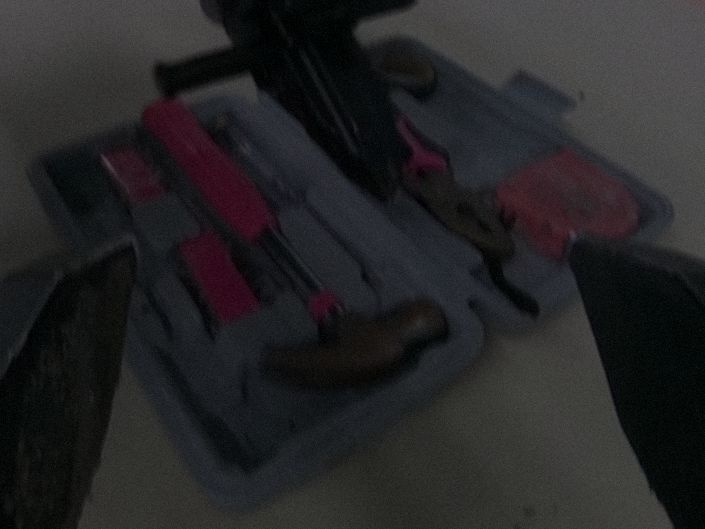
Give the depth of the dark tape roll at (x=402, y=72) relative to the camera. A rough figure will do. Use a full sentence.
The camera depth at the dark tape roll at (x=402, y=72) is 36 centimeters.
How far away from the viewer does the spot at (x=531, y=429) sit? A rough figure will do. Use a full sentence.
The picture puts the spot at (x=531, y=429) at a depth of 23 centimeters.
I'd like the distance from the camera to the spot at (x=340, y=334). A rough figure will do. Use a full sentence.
The camera is separated from the spot at (x=340, y=334) by 23 centimeters.
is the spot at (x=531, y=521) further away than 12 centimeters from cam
yes
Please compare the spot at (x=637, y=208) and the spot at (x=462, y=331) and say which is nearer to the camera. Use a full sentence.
From the camera's viewpoint, the closer of the spot at (x=637, y=208) and the spot at (x=462, y=331) is the spot at (x=462, y=331).
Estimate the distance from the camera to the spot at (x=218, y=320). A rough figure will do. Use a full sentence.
The camera depth at the spot at (x=218, y=320) is 23 centimeters.
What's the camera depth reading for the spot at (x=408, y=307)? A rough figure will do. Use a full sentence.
The picture puts the spot at (x=408, y=307) at a depth of 24 centimeters.
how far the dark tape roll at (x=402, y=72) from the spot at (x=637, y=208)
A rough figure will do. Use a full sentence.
The Euclidean distance from the dark tape roll at (x=402, y=72) to the spot at (x=637, y=208) measures 15 centimeters.
